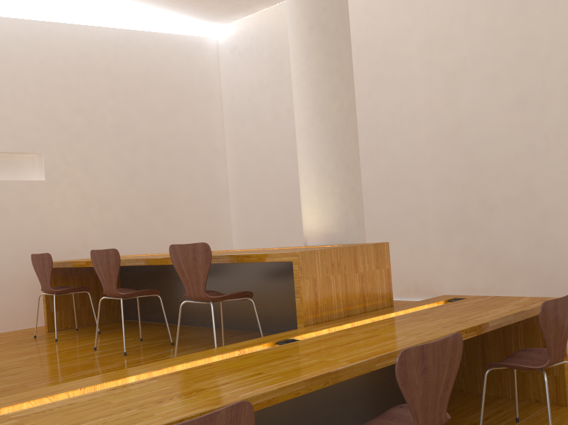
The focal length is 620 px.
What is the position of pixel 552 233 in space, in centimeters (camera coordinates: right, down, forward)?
(206, 16, 470)

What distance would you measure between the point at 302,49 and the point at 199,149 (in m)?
3.33

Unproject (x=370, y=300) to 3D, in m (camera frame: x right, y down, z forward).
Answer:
(0.49, 0.50, 3.48)

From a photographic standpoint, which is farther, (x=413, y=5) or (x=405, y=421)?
(x=413, y=5)

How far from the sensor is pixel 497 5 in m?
4.98

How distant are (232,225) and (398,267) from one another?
2.47 m

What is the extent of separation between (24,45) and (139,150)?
4.90 feet

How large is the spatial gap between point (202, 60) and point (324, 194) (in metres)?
3.92

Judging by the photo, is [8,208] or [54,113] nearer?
[8,208]

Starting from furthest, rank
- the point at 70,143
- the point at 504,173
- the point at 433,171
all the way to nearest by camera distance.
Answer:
1. the point at 70,143
2. the point at 433,171
3. the point at 504,173

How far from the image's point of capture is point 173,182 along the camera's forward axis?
22.9 feet

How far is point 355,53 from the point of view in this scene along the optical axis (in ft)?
19.8

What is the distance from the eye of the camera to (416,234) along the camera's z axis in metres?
5.60

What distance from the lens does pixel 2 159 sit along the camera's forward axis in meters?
5.93

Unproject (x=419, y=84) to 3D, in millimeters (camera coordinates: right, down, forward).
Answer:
(1208, -1138, 5526)

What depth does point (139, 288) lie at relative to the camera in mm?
5620

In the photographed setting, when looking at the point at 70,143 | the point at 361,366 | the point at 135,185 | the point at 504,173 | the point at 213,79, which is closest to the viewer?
the point at 361,366

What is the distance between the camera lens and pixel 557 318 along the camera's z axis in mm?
2767

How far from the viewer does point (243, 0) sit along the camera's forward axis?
664cm

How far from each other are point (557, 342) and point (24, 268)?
4.72 metres

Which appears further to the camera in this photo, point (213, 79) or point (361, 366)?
point (213, 79)

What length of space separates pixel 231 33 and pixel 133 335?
405 cm

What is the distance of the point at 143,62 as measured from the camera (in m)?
6.84
